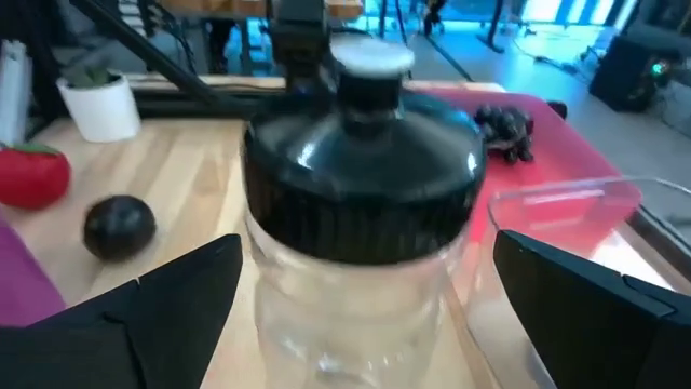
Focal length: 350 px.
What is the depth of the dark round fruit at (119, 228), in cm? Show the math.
Real size ≈ 5.5 cm
Edges: (119, 196), (119, 259)
Size in pixels = 259 - 196 = 63 px
Distance = focal length · real size / size in pixels = 350 · 5.5 / 63 = 30.6 cm
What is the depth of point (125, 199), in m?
0.309
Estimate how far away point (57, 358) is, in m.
0.046
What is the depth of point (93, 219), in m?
0.291
